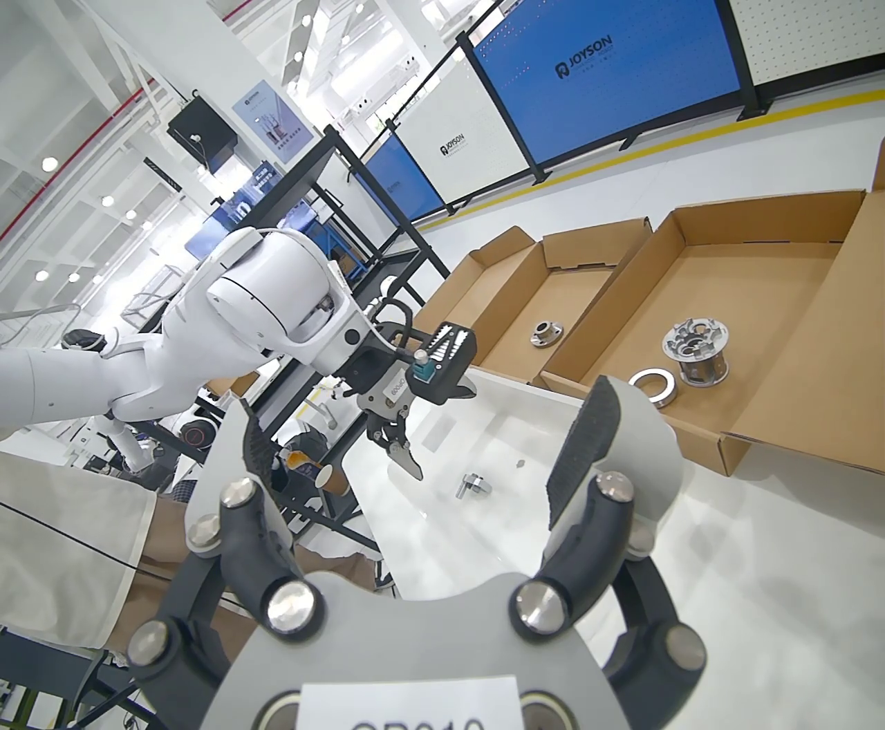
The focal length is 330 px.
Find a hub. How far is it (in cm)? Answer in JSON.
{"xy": [694, 349], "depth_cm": 33.0}
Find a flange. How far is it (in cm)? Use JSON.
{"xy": [547, 334], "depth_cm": 55.1}
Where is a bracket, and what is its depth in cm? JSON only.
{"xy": [474, 484], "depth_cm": 44.9}
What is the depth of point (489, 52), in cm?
195.6
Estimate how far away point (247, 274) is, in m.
0.28
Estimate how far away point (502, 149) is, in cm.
253.3
